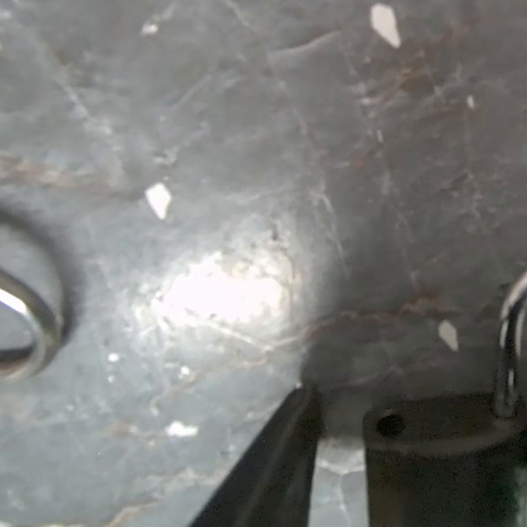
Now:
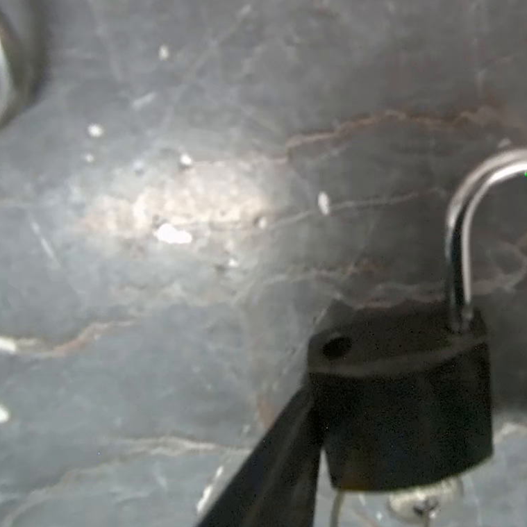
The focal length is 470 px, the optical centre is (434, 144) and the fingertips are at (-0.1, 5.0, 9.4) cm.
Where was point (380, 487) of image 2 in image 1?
out of view
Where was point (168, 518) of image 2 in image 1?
out of view
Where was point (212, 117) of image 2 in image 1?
[202, 336]
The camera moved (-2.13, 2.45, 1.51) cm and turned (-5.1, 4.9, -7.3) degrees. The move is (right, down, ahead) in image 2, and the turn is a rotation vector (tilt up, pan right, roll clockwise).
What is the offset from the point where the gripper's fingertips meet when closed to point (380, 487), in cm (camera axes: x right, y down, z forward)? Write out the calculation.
In image 1: out of view, so can't triangulate
Depth by eye ≈ 8.1 cm
Right of the camera ≈ -0.9 cm
Down from the camera ≈ 5.5 cm
Offset = (right, down, depth) − fingertips = (-0.9, 5.5, 8.1) − (-0.1, 5.0, 9.4) = (-0.8, 0.5, -1.3) cm
If I closed now, would that point be between the fingertips? yes
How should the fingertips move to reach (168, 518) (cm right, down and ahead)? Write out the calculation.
In image 1: out of view, so can't triangulate
Depth by eye ≈ 10.4 cm
Right of the camera ≈ -5.9 cm
Down from the camera ≈ 7.8 cm
Offset = (right, down, depth) − fingertips = (-5.9, 7.8, 10.4) − (-0.1, 5.0, 9.4) = (-5.8, 2.8, 1.0) cm
If I closed now, would that point be between the fingertips? no
